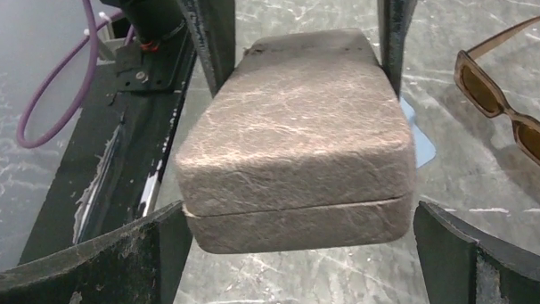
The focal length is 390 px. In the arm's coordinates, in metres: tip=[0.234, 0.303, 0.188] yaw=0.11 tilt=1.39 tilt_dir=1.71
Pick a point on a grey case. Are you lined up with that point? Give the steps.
Grey case: pixel (296, 156)
Going straight down, the gripper lands at: (303, 212)
Gap right in the image ≈ 0.009 m
Gap up in the image ≈ -0.008 m, after correcting for the viewing angle (in raw pixels, the point is above the landing spot)
Image right, in the arm's axes = (cos(yaw), sin(yaw)) = (cos(0.11), sin(0.11)) = (0.994, 0.110)
Image up, in the arm's axes = (-sin(yaw), cos(yaw)) = (-0.110, 0.994)
Move = gap right × image right + gap up × image up = 0.009 × (0.994, 0.110) + (-0.008) × (-0.110, 0.994) = (0.010, -0.007) m
New position = tip + move = (0.234, 0.303) + (0.010, -0.007) = (0.244, 0.296) m
Length of the move = √(0.010² + (-0.007)²) = 0.012 m
Lined up (within 0.02 m)? 0.012 < 0.02, so yes
